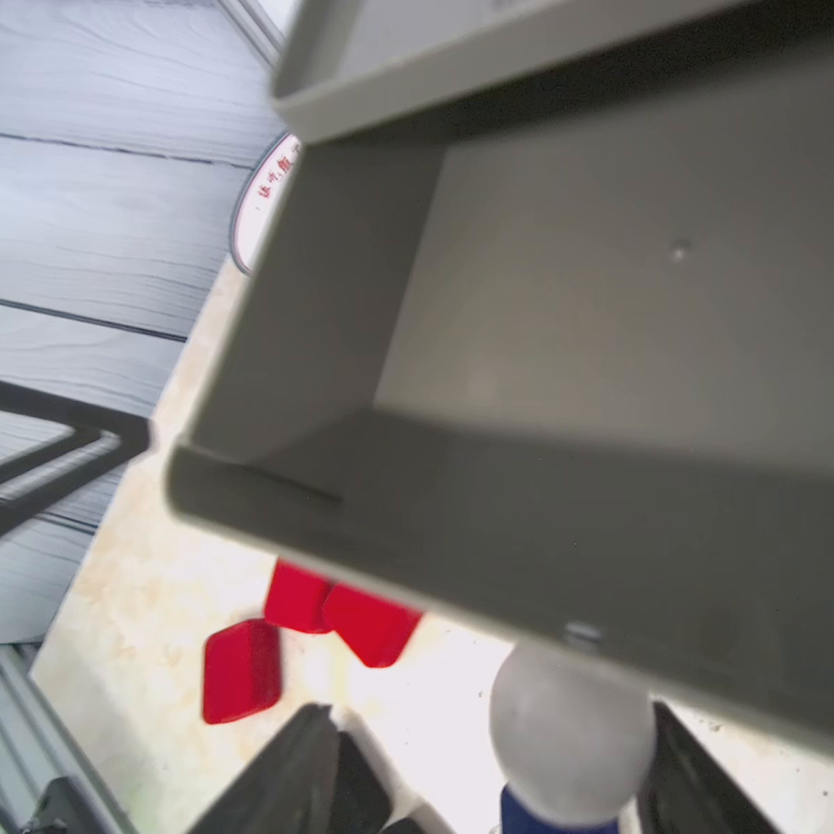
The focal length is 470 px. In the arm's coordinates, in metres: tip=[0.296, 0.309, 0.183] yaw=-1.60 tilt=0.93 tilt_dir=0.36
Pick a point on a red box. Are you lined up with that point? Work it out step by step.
Red box: at (242, 652)
Where the gripper would land if it went straight down: (635, 671)
Error right in the image ≈ -0.267 m
Error up in the image ≈ 0.003 m
Image right, in the arm's axes = (cos(yaw), sin(yaw)) = (cos(-1.60), sin(-1.60)) = (-0.029, -1.000)
Image up, in the arm's axes = (-sin(yaw), cos(yaw)) = (1.000, -0.029)
Move = error right × image right + error up × image up = -0.267 × (-0.029, -1.000) + 0.003 × (1.000, -0.029) = (0.011, 0.267) m
New position = tip + move = (0.296, 0.309) + (0.011, 0.267) = (0.307, 0.576) m
Length of the move = √(0.011² + 0.267²) = 0.267 m
Lined up (within 0.02 m)? 0.267 ≥ 0.02, so no
